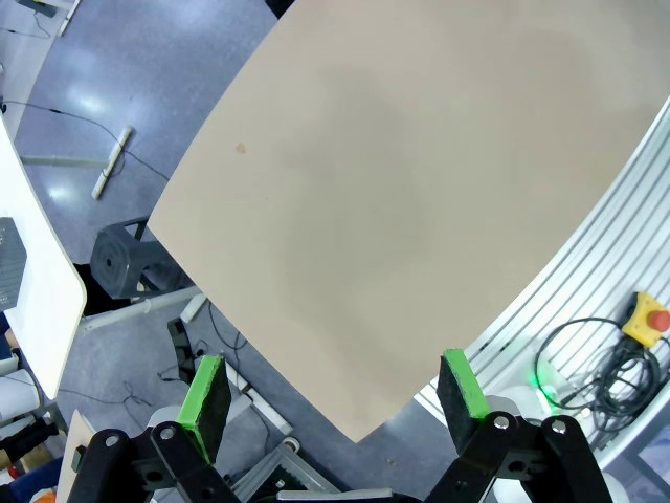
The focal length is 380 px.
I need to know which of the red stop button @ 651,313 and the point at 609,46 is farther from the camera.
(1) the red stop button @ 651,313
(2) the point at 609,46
(1)
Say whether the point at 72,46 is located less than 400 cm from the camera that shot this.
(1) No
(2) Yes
(2)
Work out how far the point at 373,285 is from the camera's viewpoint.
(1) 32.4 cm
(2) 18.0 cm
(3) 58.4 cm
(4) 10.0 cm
(3)
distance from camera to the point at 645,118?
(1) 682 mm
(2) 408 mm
(2)
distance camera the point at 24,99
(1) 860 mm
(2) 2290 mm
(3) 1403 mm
(2)
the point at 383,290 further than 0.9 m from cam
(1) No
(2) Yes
(1)
